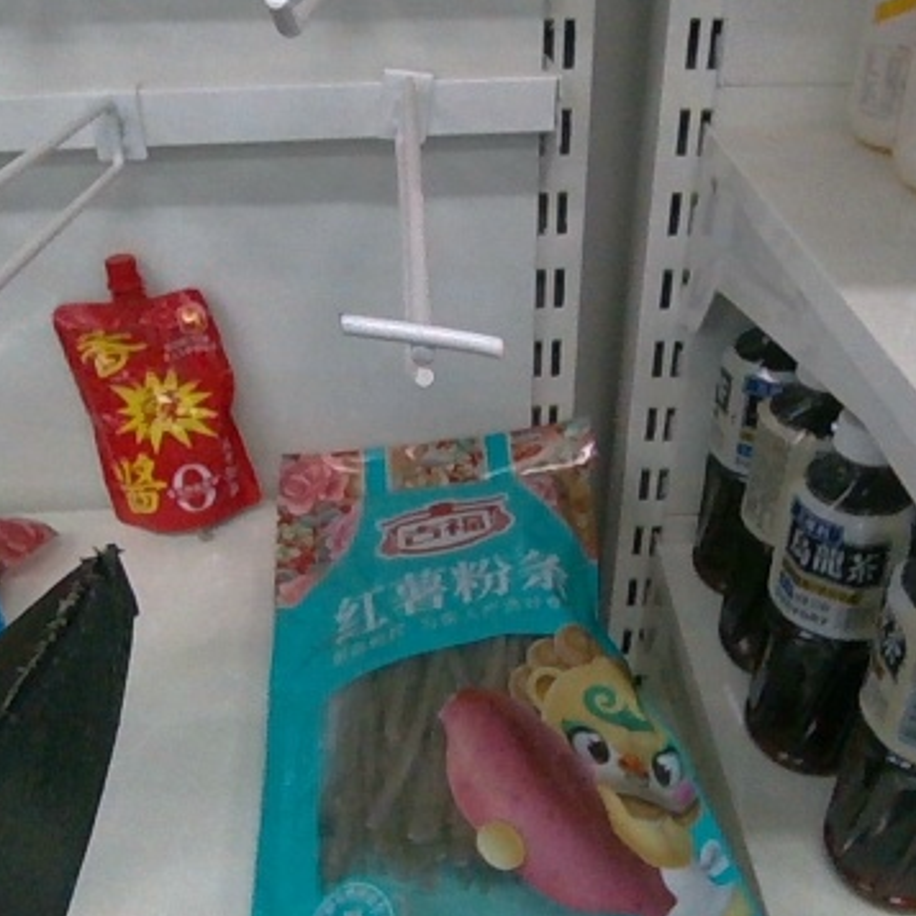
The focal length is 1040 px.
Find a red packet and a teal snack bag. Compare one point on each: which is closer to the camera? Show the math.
Red packet: pixel (144, 355), depth ≈ 60.2 cm
Teal snack bag: pixel (499, 796), depth ≈ 42.0 cm
Comparison: 42.0 < 60.2
Answer: teal snack bag
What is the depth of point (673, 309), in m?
0.640
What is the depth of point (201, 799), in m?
0.474
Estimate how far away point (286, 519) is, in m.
0.632
